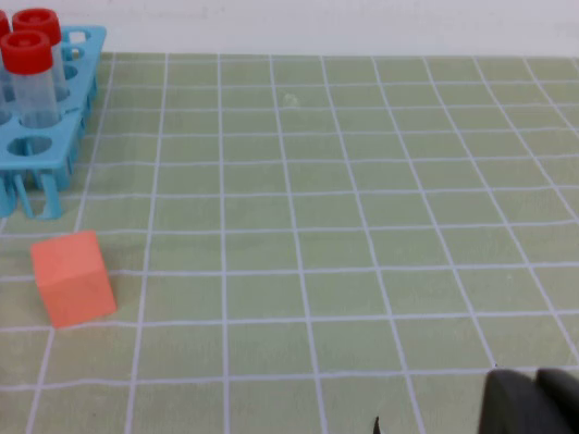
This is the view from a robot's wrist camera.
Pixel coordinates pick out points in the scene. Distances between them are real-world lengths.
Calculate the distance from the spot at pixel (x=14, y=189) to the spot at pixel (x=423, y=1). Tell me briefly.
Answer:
36.9 cm or so.
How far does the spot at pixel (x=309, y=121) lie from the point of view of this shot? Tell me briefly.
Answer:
Depth: 52.0 cm.
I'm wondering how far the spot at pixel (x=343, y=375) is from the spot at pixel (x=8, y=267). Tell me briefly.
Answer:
Around 20.5 cm, point to point.
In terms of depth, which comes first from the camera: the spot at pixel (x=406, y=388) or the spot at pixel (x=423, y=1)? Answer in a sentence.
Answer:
It's the spot at pixel (x=406, y=388).
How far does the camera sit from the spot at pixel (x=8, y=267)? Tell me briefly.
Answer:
38.2 cm.
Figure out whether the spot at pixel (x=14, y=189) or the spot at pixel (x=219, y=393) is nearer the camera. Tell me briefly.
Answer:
The spot at pixel (x=219, y=393), by the look of it.
